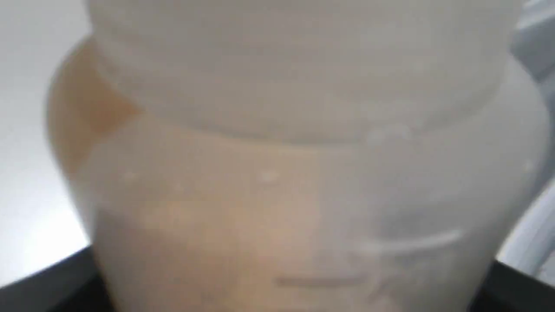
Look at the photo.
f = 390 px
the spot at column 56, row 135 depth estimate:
11 inches
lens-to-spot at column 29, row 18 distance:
9 inches
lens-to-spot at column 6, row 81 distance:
9 inches
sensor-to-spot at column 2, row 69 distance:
9 inches
